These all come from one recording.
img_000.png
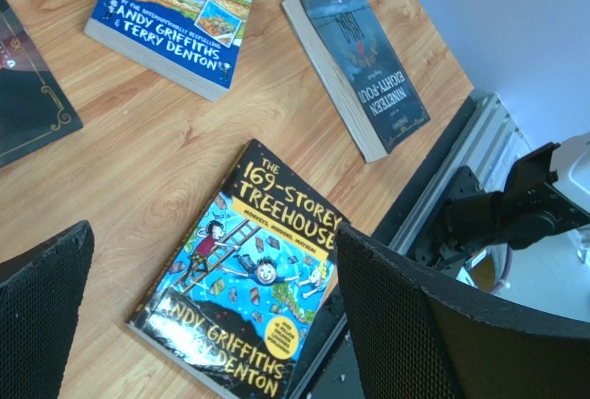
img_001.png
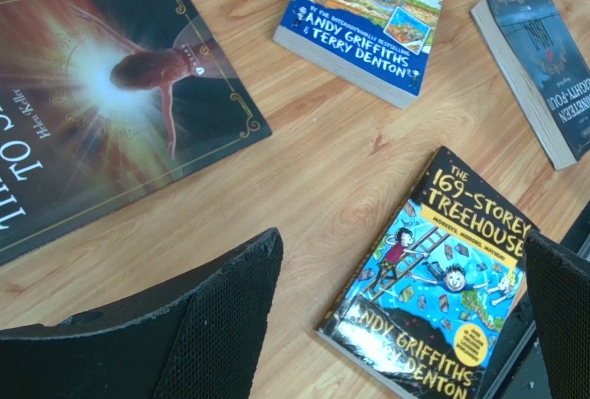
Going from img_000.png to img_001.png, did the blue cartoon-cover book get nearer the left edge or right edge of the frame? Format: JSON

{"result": "right edge"}

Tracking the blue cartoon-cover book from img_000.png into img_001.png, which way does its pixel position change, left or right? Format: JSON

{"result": "right"}

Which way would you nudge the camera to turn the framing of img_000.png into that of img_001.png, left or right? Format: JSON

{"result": "left"}

